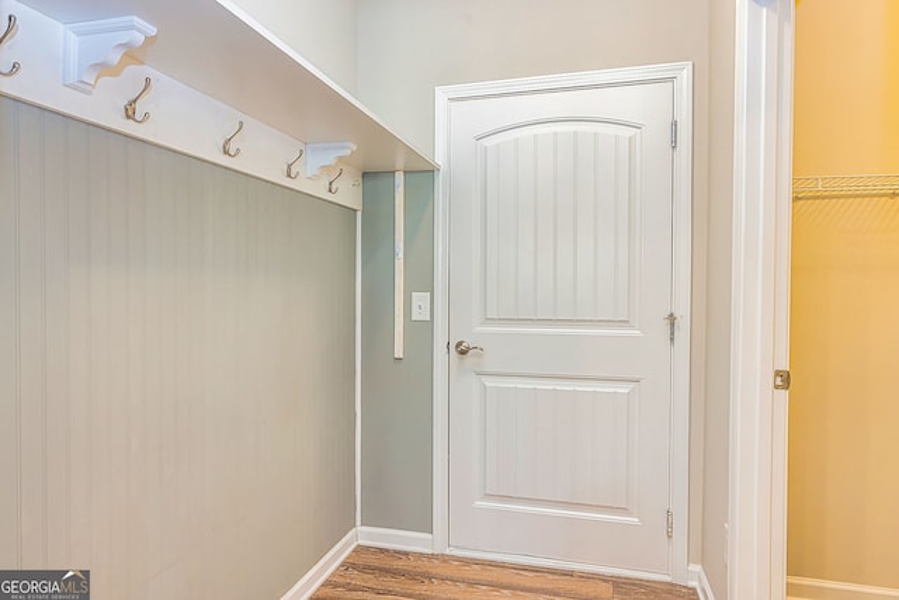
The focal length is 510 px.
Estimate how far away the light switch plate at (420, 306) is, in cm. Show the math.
Edge pixels: (420, 291), (420, 321)
Actual span ≈ 13.4 cm
Apparent span = 321 - 291 = 30 px
Depth = focal length · actual span / apparent span = 510 · 13.4 / 30 = 227.8 cm
